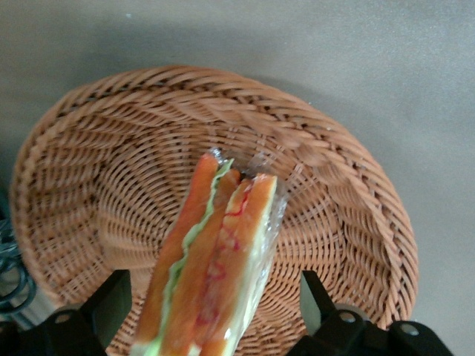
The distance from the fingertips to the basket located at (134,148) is 4.6 in.
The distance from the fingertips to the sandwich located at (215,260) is 0.5 in.
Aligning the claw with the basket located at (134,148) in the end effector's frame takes 2.6 in to the left and 2.7 in up.
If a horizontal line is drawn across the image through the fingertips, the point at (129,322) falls below it.
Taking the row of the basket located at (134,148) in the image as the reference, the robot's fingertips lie below it.
